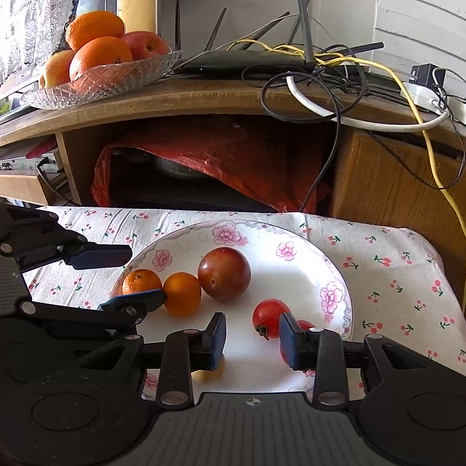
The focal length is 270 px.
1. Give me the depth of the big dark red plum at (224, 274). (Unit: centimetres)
19.5cm
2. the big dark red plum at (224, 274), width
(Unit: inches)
1.6in
